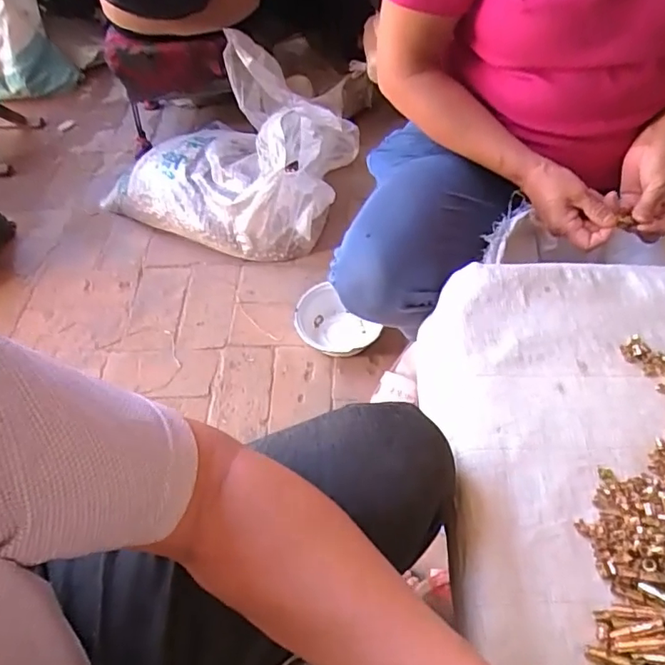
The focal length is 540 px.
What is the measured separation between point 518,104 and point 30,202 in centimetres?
126.0

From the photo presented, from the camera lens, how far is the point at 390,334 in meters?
1.047

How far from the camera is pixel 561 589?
1.438ft

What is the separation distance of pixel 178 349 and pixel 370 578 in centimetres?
85.6

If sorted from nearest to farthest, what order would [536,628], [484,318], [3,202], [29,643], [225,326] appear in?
1. [29,643]
2. [536,628]
3. [484,318]
4. [225,326]
5. [3,202]

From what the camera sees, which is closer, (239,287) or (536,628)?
(536,628)

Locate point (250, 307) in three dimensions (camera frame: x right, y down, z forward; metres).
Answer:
(-0.172, -0.052, 1.147)

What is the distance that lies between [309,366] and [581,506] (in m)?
0.647

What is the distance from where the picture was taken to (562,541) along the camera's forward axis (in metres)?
0.457

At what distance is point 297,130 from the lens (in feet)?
3.769

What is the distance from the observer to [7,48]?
146.5 centimetres

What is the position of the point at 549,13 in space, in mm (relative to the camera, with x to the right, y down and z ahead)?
(234, -345, 588)

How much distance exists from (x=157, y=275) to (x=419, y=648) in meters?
1.036

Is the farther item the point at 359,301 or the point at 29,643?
the point at 359,301

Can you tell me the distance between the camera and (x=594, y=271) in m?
0.634

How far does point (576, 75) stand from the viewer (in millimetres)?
639

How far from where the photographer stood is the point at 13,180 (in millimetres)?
1436

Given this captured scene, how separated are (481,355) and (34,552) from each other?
0.427 m

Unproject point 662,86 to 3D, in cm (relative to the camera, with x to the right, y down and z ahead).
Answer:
(40.7, -30.3, 67.1)

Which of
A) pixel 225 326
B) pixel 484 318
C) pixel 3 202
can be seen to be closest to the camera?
pixel 484 318

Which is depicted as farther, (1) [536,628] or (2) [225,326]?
(2) [225,326]

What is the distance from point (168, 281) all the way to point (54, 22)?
1.019 meters

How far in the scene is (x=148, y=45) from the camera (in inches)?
48.24
